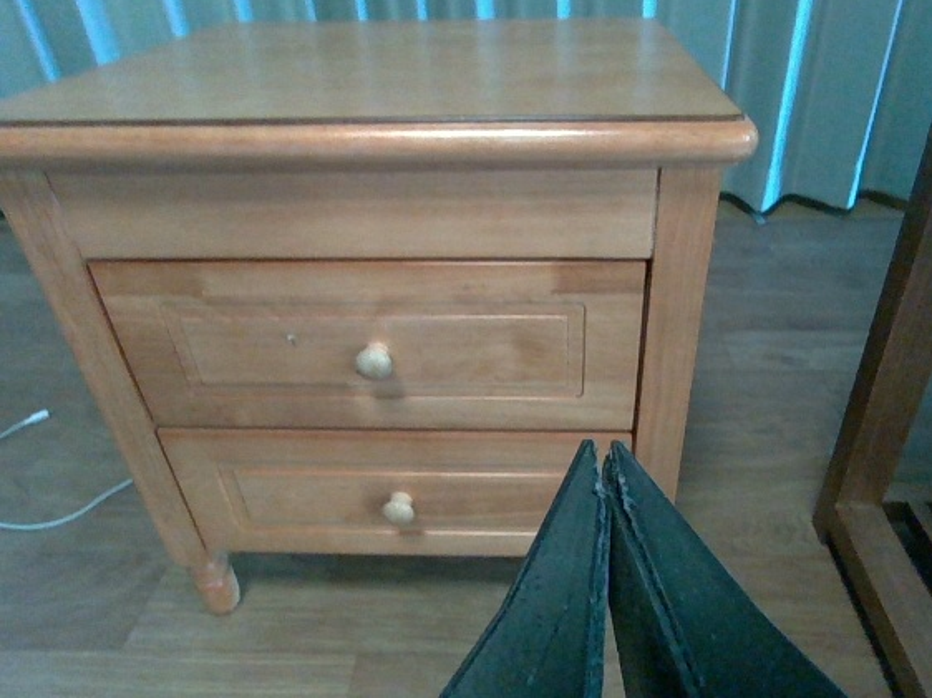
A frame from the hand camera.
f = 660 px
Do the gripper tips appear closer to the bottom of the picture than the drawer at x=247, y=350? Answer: Yes.
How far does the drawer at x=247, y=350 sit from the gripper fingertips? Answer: About 42.3 cm.
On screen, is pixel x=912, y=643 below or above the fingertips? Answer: Below.
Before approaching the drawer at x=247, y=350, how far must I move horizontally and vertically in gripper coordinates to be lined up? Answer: 21.1 cm left, then 19.1 cm down.
